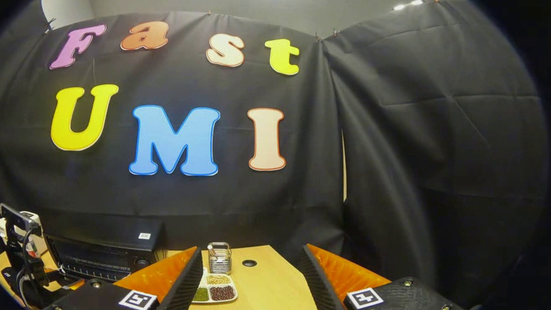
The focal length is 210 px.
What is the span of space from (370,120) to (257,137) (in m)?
0.468

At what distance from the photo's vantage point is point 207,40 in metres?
0.763

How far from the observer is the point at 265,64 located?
86.6 cm

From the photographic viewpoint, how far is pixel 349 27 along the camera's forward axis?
884 mm

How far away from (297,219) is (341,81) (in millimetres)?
764

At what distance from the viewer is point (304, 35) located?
103.7 cm

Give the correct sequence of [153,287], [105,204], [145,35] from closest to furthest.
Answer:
1. [153,287]
2. [105,204]
3. [145,35]

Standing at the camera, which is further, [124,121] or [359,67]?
[359,67]

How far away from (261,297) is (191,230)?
392 mm

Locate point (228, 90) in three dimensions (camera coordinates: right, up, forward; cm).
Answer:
(-18.4, 29.9, 76.2)

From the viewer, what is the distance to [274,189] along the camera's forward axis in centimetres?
79.7

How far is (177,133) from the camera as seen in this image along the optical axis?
65.6cm

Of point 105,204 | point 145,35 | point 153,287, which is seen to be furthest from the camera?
point 145,35

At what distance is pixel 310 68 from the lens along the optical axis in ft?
3.146

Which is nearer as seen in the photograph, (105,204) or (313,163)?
(105,204)

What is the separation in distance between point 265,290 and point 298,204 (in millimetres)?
459

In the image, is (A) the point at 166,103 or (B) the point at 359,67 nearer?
(A) the point at 166,103

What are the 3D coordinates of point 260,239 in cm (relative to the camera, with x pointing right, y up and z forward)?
(-5.5, -39.3, 75.8)

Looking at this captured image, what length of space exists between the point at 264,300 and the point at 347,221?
0.512 meters

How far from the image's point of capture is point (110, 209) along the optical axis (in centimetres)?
51.6

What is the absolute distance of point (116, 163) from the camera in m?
0.548

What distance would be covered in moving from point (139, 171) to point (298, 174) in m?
0.628

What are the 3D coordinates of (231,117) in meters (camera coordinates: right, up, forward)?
(-0.168, 0.166, 0.754)
